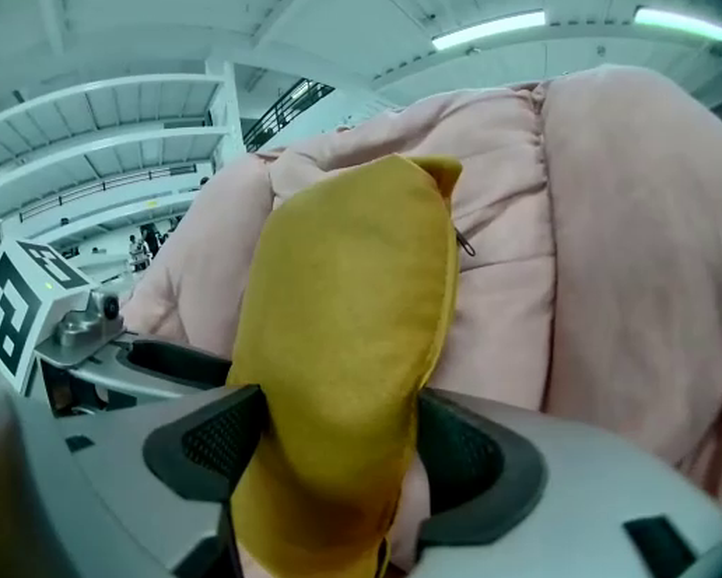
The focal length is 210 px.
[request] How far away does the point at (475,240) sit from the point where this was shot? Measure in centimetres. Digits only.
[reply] 18.4
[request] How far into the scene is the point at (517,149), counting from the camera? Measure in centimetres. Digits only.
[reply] 16.3
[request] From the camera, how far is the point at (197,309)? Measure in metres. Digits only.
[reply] 0.233
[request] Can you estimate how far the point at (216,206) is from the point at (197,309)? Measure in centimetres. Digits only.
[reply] 15.7
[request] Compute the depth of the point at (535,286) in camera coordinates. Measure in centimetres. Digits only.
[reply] 15.4
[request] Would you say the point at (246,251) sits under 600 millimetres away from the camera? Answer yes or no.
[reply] yes
